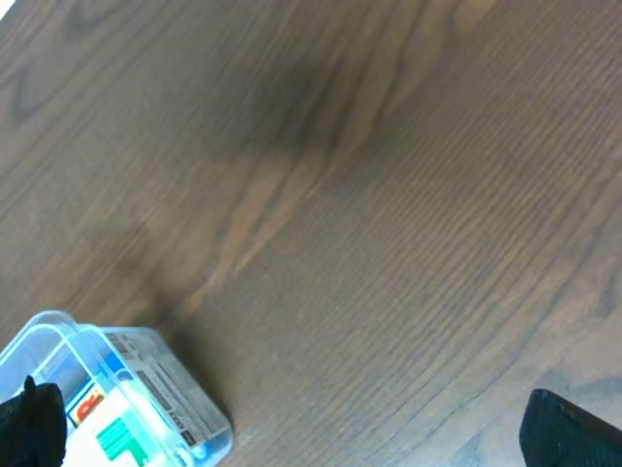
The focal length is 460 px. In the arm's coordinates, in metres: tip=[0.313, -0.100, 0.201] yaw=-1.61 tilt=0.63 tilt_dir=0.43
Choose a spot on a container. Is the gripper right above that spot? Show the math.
Container: pixel (183, 386)
Where the gripper would land: (397, 350)
Error right in the image ≈ -0.140 m
Error up in the image ≈ -0.026 m
Image right, in the arm's axes = (cos(yaw), sin(yaw)) = (cos(-1.61), sin(-1.61)) = (-0.039, -0.999)
Image up, in the arm's axes = (-sin(yaw), cos(yaw)) = (0.999, -0.039)
Move = error right × image right + error up × image up = -0.140 × (-0.039, -0.999) + (-0.026) × (0.999, -0.039) = (-0.021, 0.141) m
Goal = tip + move = (0.313, -0.100) + (-0.021, 0.141) = (0.292, 0.041) m
Distance to move = √((-0.021)² + 0.141²) = 0.143 m
Lined up (within 0.02 m)? 0.143 ≥ 0.02, so no
